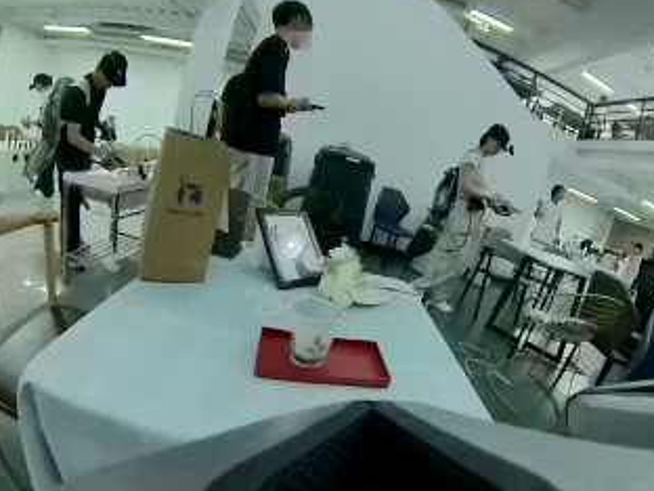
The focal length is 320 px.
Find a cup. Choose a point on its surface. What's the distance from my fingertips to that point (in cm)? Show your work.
Where the fingertips would meet: pixel (387, 391), depth ≈ 11.0 cm
Cup: pixel (311, 332), depth ≈ 41.0 cm
Forward = object depth − fingertip depth = 41.0 − 11.0 = 30.0 cm
Right of the fingertips ≈ -8.1 cm
Down from the fingertips ≈ 6.3 cm
Straight-line distance = √(forward² + right² + down²) = √(30.0² + (-8.1)² + 6.3²) = 31.7 cm
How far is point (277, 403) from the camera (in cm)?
35.7
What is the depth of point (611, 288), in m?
1.448
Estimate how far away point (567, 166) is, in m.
4.460
